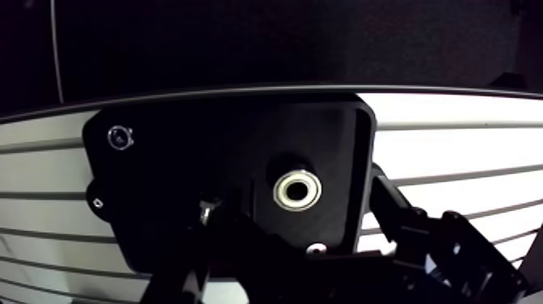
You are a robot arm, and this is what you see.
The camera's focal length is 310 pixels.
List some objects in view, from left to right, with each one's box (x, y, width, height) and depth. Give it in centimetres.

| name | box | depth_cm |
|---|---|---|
| small round metal part | [107, 125, 27, 25] | 19.7 |
| small round metal part | [273, 170, 49, 42] | 22.5 |
| small round metal part | [306, 243, 21, 11] | 25.2 |

